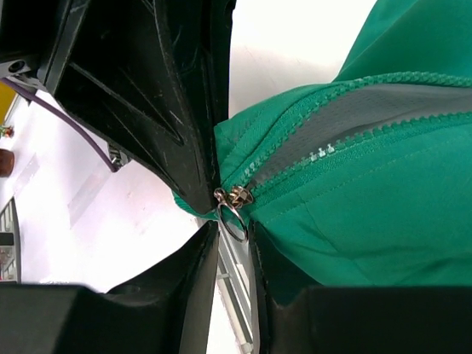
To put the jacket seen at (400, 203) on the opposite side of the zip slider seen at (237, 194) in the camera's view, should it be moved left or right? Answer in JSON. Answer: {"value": "left"}
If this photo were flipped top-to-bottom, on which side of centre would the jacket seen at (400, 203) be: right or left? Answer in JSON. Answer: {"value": "right"}
